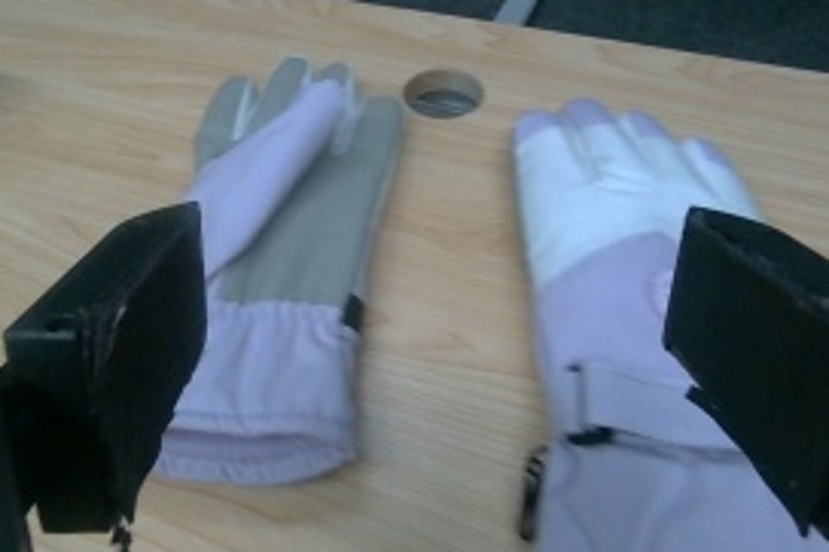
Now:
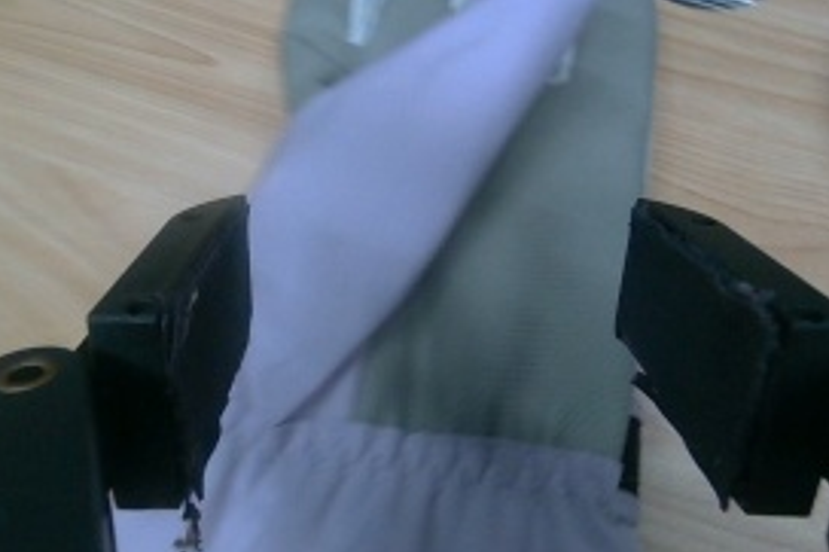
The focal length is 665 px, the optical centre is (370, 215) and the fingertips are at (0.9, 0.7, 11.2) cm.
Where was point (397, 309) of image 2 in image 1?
[241, 254]
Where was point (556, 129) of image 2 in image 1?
[334, 177]
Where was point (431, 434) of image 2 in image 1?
[254, 303]
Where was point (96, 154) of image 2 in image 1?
[87, 208]
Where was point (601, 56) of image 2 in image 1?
[364, 140]
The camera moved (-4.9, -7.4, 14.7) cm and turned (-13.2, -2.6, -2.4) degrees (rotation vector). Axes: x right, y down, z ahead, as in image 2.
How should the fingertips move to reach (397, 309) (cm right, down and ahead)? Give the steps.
Match in image 1: (241, 254)
Lens distortion: small
Corrected for the turn = (241, 254) rotated by (13.2, 2.6, 2.4) degrees = (272, 95)
Parallax in y = 95 − 309 = -214 px
Pixels from centre = 95 − 215 = -120 px
Depth = (focal length × move down − pixels from centre × move ahead) ÷ parallax = (665 × (-7.4) − (-120) × 14.7) ÷ (-214) = (-4921 − (-1764)) ÷ (-214) = -3157 ÷ (-214) = 14.8 cm
Right of the camera = (x − centre x) × depth ÷ focal length = (397 − 370) × 14.8 ÷ 665 = 0.6 cm
Down from the camera = (y − centre y) × depth ÷ focal length = (309 − 215) × 14.8 ÷ 665 = 2.1 cm
Offset = (right, down, depth) − fingertips = (0.6, 2.1, 14.8) − (0.9, 0.7, 11.2) = (-0.3, 1.4, 3.6) cm
Would the fingertips close on that exact spot? no
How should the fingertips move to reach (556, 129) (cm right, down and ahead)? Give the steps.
Match in image 1: (334, 177)
Lens distortion: small
Corrected for the turn = (334, 177) rotated by (13.2, 2.6, 2.4) degrees = (368, 18)
Parallax in x = 368 − 556 = -188 px
Pixels from centre = 368 − 370 = -2 px
Depth = (focal length × move right − pixels from centre × move ahead) ÷ parallax = (665 × (-4.9) − (-2) × 14.7) ÷ (-188) = (-3258.5 − (-29.4)) ÷ (-188) = -3229.1 ÷ (-188) = 17.2 cm
Right of the camera = (x − centre x) × depth ÷ focal length = (556 − 370) × 17.2 ÷ 665 = 4.8 cm
Down from the camera = (y − centre y) × depth ÷ focal length = (129 − 215) × 17.2 ÷ 665 = -2.2 cm
Offset = (right, down, depth) − fingertips = (4.8, -2.2, 17.2) − (0.9, 0.7, 11.2) = (3.9, -2.9, 6.0) cm
Would the fingertips close on that exact spot? no
